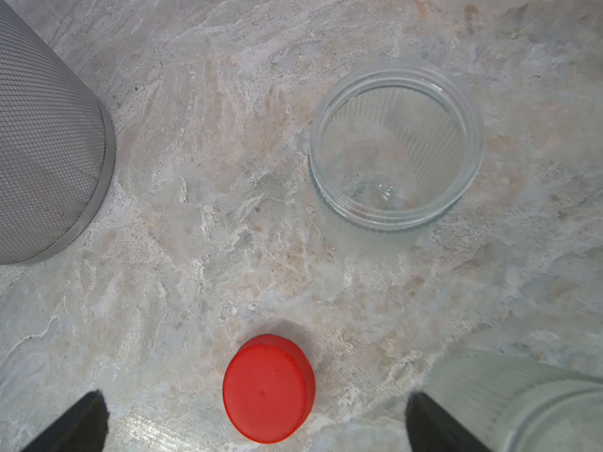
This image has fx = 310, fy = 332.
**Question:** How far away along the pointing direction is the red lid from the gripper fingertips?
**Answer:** ~10.3 cm

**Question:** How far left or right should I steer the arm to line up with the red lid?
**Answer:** right: 0.5 cm

